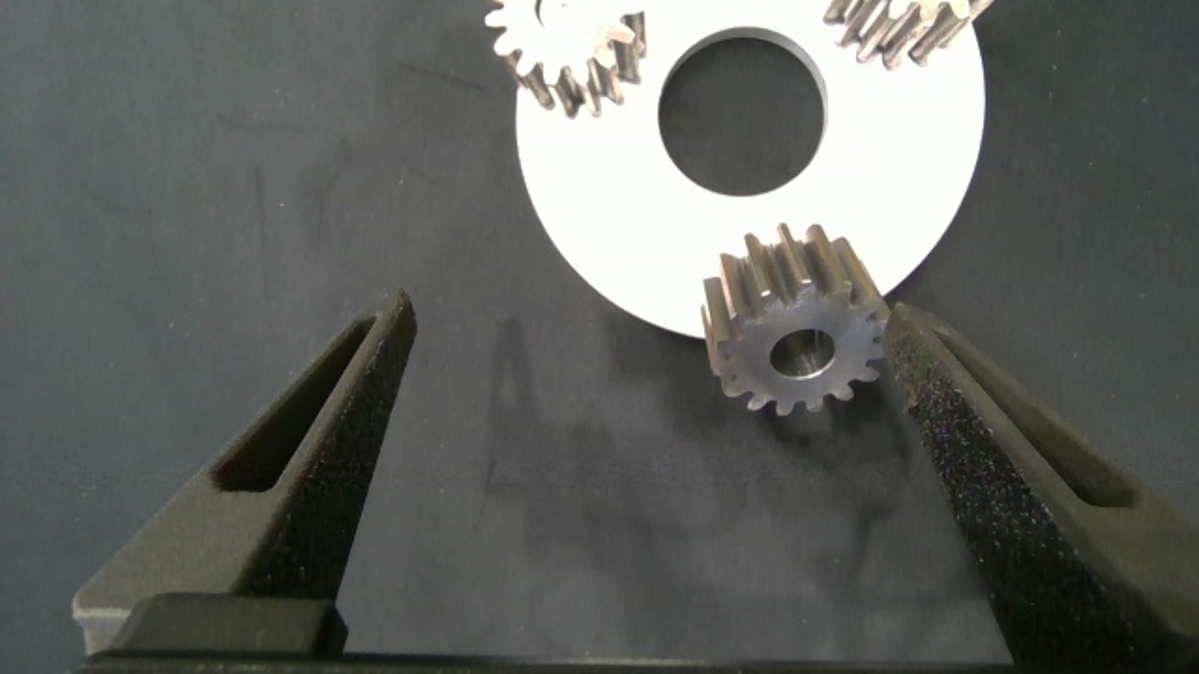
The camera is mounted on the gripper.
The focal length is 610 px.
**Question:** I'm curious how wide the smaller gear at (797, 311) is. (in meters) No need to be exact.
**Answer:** Around 0.04 m across.

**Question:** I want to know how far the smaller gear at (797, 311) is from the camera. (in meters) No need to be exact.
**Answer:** 0.14 m, roughly.

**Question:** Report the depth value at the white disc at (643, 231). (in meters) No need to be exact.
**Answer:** 0.19 m from the camera.

